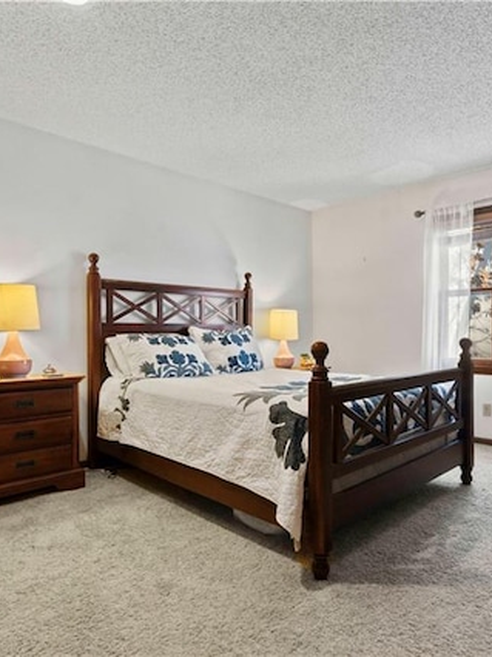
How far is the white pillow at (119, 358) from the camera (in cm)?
350.4
